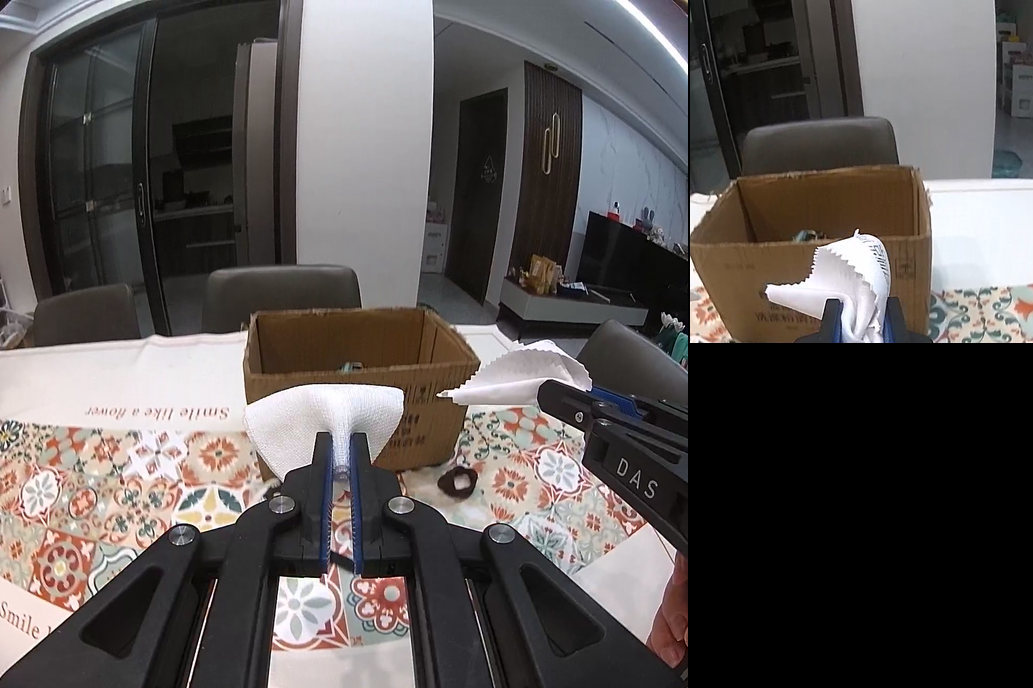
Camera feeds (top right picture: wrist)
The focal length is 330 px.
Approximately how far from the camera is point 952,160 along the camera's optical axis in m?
1.514

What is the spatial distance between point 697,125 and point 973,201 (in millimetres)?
1619

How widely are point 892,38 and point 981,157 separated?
0.679 m

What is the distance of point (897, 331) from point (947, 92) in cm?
139.6

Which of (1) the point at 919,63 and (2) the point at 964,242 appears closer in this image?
(2) the point at 964,242

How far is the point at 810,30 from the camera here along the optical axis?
1537 mm

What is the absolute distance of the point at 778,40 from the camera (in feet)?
11.306

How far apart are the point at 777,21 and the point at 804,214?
11.477 feet

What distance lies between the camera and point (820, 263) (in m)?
0.136

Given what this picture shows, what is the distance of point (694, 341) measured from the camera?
1.136ft

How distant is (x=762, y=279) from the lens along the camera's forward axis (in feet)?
0.936

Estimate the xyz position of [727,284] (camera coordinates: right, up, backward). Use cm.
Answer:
(-13.4, -10.9, -29.4)

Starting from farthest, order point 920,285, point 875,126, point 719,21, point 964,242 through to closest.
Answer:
point 719,21, point 875,126, point 964,242, point 920,285

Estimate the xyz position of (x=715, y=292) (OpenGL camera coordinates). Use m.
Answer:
(-0.152, -0.121, -0.301)

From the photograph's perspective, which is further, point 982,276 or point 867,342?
point 982,276

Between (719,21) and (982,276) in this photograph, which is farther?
(719,21)

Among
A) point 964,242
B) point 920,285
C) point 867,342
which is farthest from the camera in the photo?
point 964,242

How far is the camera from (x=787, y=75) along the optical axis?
3348 millimetres

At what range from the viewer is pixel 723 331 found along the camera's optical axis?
36.2 centimetres

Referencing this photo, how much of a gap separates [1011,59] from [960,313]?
366.8cm

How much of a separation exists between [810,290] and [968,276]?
0.342 metres

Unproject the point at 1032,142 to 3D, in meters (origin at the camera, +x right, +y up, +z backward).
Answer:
(1.535, 0.311, -2.707)

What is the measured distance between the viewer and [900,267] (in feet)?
0.874
